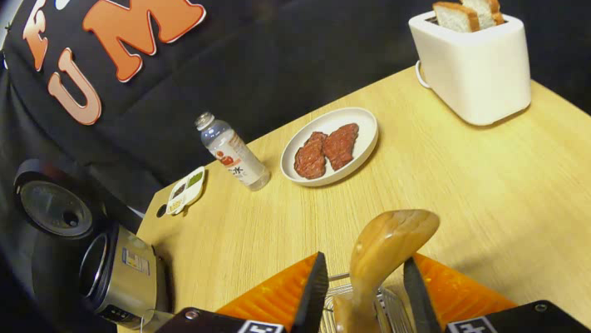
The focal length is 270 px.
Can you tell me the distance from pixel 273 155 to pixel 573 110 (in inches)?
23.61

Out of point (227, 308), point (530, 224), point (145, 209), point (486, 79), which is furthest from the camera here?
point (145, 209)

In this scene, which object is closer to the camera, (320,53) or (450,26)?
(450,26)

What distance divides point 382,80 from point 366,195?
0.38 meters

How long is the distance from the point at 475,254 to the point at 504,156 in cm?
15.5

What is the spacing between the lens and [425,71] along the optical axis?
419 mm

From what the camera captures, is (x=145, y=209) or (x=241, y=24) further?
(x=145, y=209)

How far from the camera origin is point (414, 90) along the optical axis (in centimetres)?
48.7

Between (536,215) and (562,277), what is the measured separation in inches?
3.48

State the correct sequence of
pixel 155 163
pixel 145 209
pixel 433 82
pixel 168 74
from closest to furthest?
pixel 433 82
pixel 168 74
pixel 155 163
pixel 145 209

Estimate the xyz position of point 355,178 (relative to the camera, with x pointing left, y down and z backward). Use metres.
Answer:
(-0.091, 0.022, -0.402)

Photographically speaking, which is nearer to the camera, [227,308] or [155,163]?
[227,308]

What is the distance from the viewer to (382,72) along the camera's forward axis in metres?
0.61

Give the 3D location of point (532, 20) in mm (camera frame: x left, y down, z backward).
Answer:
(-597, -431, -382)

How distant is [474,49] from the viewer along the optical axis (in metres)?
0.23

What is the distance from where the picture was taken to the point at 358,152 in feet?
1.42

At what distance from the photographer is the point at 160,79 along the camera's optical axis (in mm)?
653

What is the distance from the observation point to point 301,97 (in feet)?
2.23

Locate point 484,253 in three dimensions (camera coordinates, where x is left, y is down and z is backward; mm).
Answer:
(-180, 107, -206)

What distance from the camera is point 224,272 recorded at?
1.361 feet

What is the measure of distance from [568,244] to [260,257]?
15.84 inches

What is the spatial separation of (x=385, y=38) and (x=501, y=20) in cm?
36.2

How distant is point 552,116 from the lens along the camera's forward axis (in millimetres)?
238
